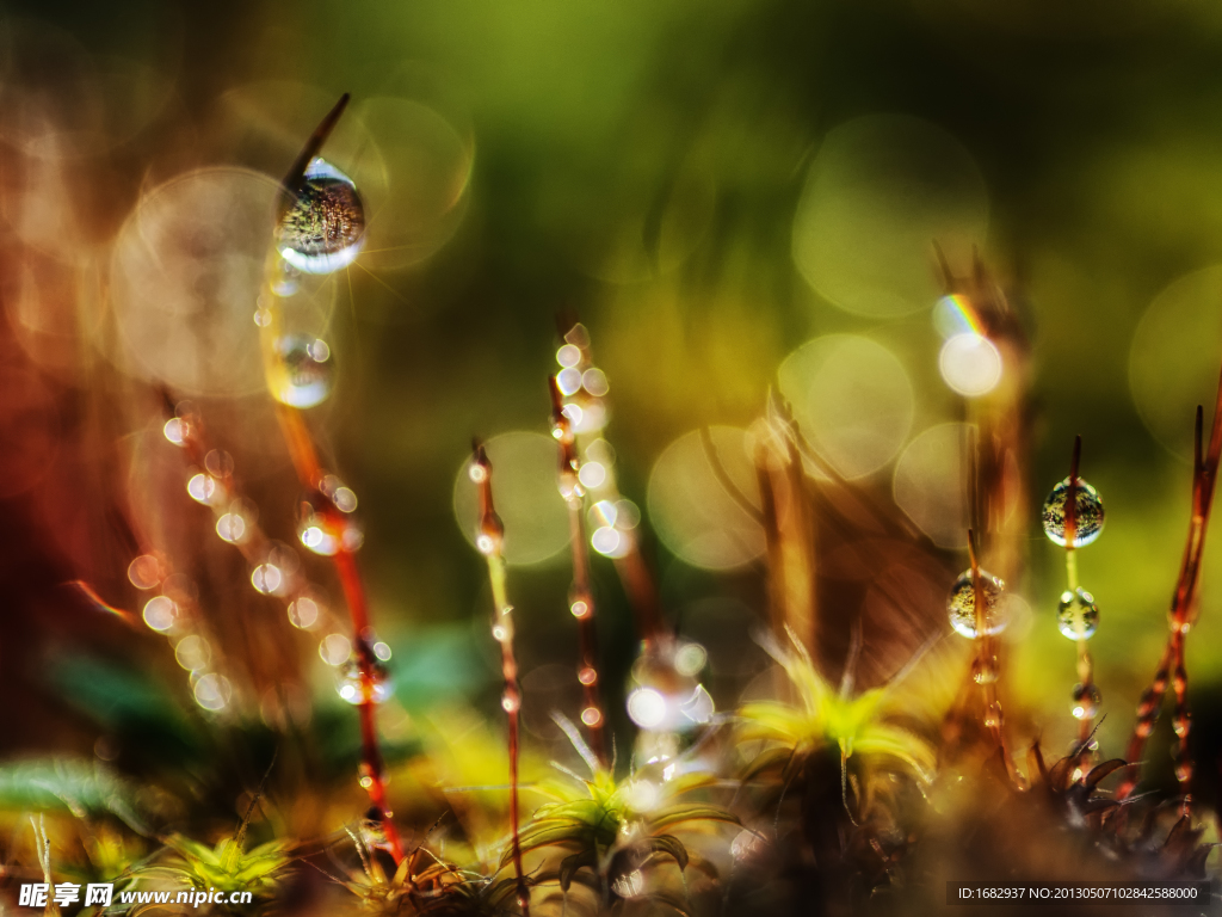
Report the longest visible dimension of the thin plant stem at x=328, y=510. 2.2 cm
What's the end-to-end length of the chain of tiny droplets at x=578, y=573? 1.2 cm
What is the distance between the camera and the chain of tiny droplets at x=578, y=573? 3.2 cm
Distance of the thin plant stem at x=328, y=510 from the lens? 2.8 cm
